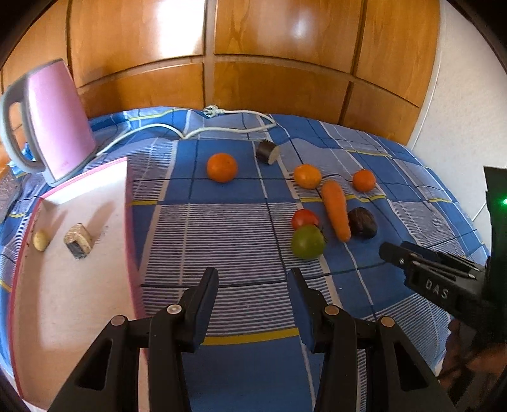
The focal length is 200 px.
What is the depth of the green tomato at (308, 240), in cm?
18.3
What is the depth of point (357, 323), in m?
0.068
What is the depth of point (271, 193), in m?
0.250
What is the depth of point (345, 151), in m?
0.366
